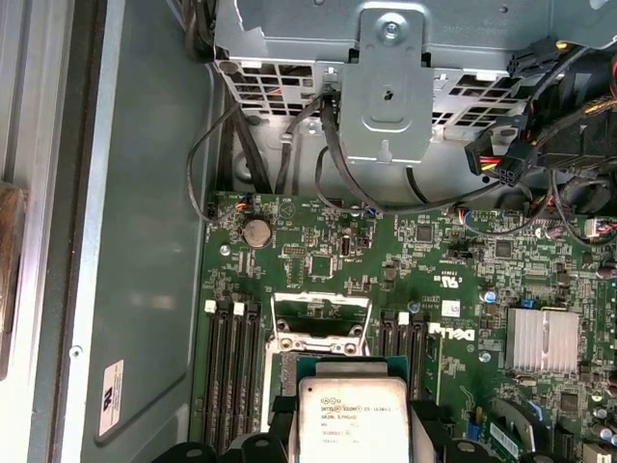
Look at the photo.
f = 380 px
What's the depth of the finned heatsink at (543, 337) in this frame?
It's roughly 26.3 centimeters from the lens.
To grasp the finned heatsink at (543, 337), what opening width is needed?
I'd put it at 4.7 centimeters.
